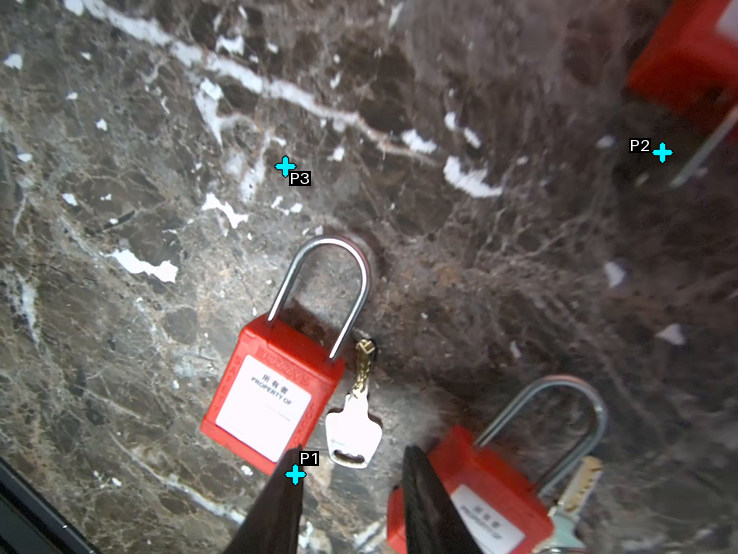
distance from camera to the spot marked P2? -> 10.7 centimetres from the camera.
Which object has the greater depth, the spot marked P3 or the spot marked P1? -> It's the spot marked P3.
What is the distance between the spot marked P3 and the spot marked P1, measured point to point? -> Estimated: 9.8 centimetres.
